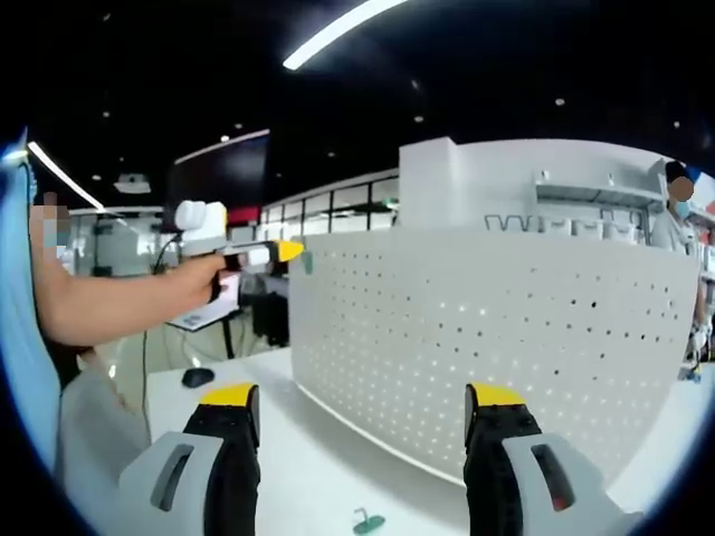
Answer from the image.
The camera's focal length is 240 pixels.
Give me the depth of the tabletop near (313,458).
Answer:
approx. 0.309 m
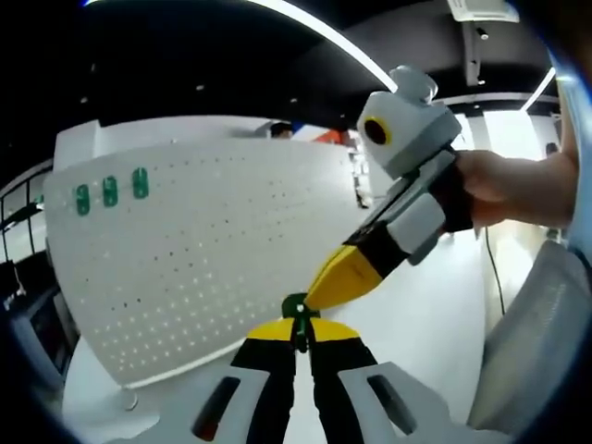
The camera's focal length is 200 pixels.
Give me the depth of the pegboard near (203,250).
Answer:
approx. 0.281 m
